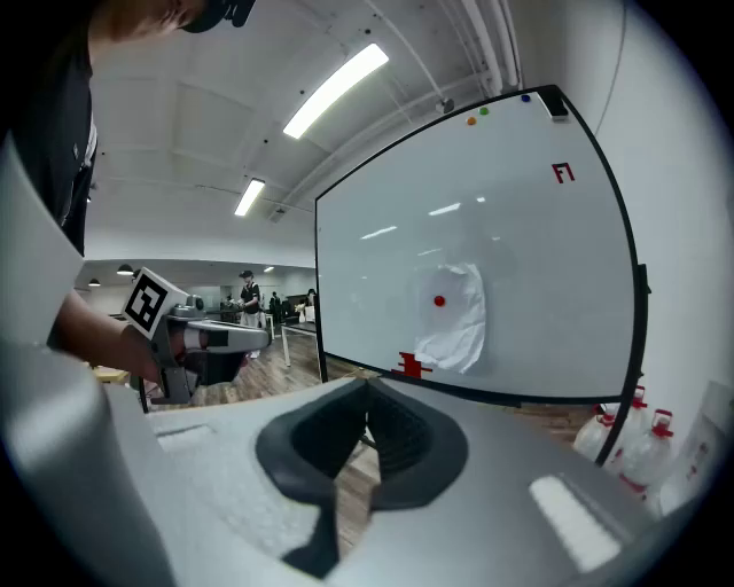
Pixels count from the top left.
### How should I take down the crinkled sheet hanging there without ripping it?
Support the sheet with one hand while gently lifting off whatever is holding it.

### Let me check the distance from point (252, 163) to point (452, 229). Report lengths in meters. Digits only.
3.621

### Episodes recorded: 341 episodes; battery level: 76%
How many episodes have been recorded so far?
341 episodes

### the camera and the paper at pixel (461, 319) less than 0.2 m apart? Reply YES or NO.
NO

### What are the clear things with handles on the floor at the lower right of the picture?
Large clear plastic bottles

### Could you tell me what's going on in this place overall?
This looks like a bright indoor workspace with a wood-look floor and strip lights on the ceiling. Someone stands close by on the left beside a gripper device, facing a big board on a stand. Other people can be seen further back in the room.

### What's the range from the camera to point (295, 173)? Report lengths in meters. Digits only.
2.864

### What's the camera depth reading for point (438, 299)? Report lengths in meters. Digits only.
0.491

